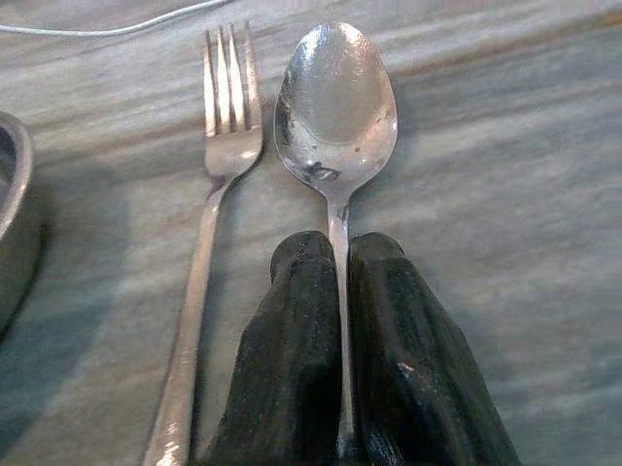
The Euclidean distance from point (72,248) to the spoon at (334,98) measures 3.6 inches.
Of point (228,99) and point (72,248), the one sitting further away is point (228,99).
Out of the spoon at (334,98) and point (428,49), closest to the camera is the spoon at (334,98).
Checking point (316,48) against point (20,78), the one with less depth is point (316,48).
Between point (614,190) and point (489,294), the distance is 1.7 inches.
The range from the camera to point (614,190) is 3.8 inches.
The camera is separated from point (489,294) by 3.4 inches.
